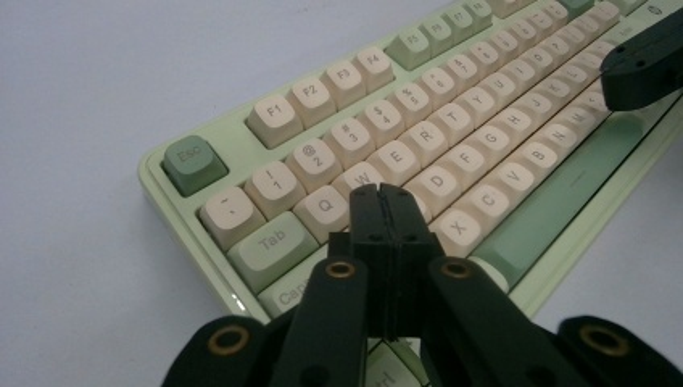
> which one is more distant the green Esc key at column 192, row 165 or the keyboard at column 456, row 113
The keyboard.
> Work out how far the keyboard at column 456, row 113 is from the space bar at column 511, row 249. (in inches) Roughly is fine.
About 3 inches.
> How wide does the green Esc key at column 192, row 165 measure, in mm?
About 18 millimetres.
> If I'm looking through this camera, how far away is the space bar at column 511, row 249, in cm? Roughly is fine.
About 13 centimetres.
